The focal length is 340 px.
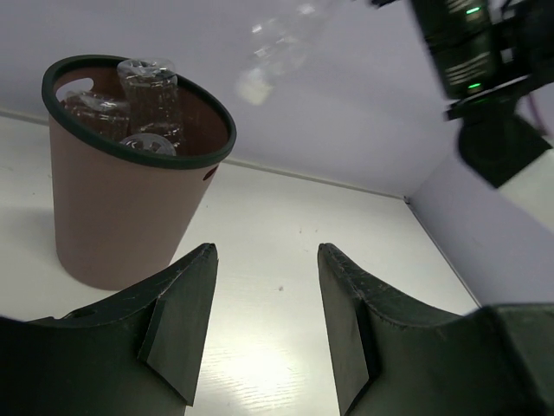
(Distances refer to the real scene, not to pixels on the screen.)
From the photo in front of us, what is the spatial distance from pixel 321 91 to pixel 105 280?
59.3 centimetres

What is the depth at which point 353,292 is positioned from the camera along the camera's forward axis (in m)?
0.088

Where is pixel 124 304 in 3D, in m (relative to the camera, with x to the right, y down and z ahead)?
(-0.037, 0.022, 0.080)

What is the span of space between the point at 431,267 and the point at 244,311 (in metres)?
0.552

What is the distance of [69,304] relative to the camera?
41.4 cm

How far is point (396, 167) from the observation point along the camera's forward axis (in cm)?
101.9

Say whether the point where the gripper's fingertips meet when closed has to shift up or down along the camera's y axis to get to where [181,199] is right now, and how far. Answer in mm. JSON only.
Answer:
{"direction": "up", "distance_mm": 30}

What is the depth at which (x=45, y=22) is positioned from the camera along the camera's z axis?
54.8 cm

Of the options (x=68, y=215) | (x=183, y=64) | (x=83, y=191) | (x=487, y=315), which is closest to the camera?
(x=487, y=315)

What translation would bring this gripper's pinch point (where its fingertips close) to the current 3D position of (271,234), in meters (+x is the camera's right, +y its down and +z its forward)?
(-0.010, 0.026, 0.526)

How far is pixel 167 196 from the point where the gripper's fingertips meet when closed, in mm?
230

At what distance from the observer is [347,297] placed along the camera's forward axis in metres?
0.088

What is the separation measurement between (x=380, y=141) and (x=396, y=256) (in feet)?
1.054

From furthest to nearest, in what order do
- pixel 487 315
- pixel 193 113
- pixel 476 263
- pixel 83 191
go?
pixel 476 263, pixel 193 113, pixel 83 191, pixel 487 315

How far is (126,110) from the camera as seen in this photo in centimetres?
39.0

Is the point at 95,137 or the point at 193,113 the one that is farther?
the point at 193,113

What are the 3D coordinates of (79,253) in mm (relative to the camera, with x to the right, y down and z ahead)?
(-239, 48, 401)

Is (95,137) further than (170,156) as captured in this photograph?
No

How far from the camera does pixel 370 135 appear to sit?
904mm

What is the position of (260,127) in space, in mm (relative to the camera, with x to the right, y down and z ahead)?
(-45, -200, 797)

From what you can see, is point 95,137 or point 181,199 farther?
point 181,199

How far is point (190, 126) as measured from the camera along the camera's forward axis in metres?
0.451

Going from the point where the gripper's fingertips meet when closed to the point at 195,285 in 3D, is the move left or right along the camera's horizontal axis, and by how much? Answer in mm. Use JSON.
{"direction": "left", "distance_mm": 22}

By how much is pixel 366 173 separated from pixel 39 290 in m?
0.838

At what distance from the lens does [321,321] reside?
1.879ft

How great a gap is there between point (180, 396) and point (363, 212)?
84.9cm

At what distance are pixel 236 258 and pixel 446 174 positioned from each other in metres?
0.760
